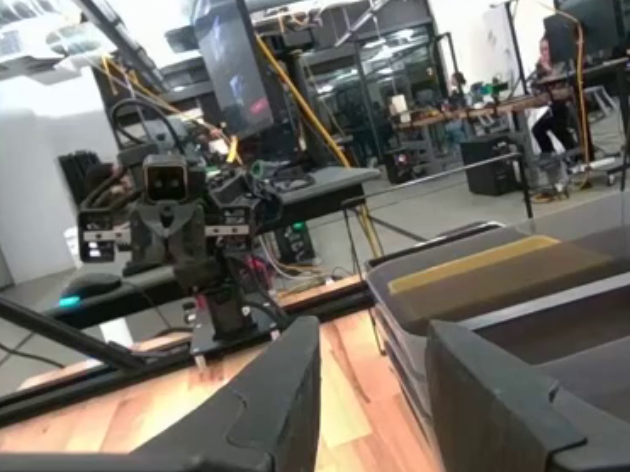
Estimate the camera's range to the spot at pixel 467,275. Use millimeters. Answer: 361 mm from the camera.
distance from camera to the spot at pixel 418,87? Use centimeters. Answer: About 526.4 cm.
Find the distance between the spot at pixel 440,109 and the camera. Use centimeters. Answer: 510.3 cm.
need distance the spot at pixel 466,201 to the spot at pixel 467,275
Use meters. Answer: About 4.214 m apart.
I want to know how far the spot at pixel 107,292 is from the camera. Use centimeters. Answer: Somewhere near 105.7 cm.
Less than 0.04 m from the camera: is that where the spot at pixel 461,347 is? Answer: No.
